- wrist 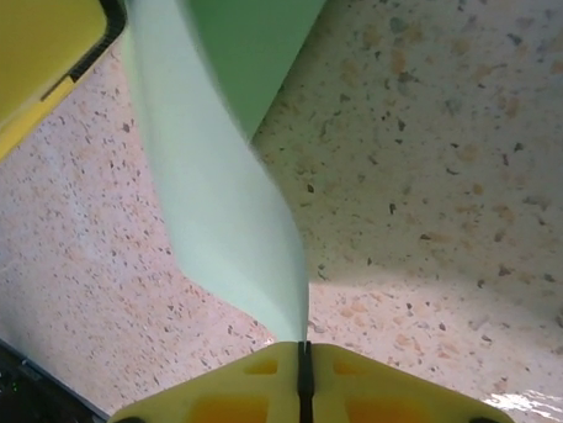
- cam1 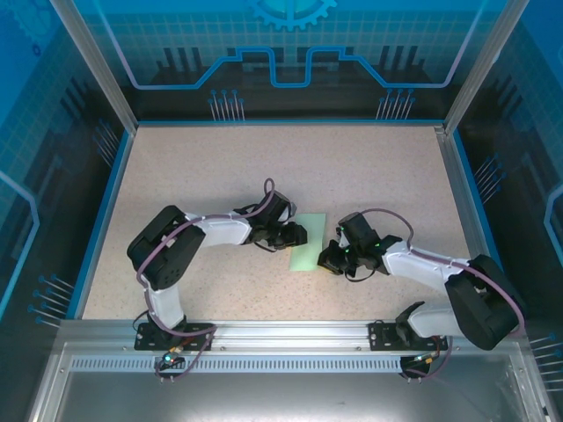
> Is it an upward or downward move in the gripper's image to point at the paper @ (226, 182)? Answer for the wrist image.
Up.
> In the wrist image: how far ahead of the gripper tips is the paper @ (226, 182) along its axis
3.3cm.
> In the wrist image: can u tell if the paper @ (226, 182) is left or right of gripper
Left.
